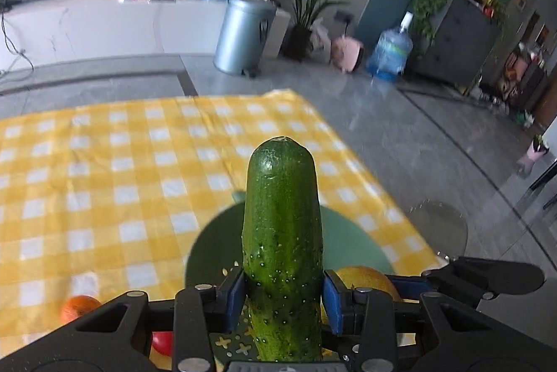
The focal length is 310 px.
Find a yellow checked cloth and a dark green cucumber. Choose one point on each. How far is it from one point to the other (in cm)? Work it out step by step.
Yellow checked cloth: at (97, 201), depth: about 32.3 cm
Dark green cucumber: at (281, 235), depth: about 12.4 cm
Gap in the image plane: about 22.2 cm
Depth gap = 32.3 - 12.4 = 19.9 cm
Straight-line distance = sqrt(gap in the image plane^2 + depth gap^2) = sqrt(22.2^2 + 19.9^2) = 29.8 cm
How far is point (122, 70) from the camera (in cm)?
128.0
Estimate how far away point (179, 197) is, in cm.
36.8
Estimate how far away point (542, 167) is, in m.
2.52
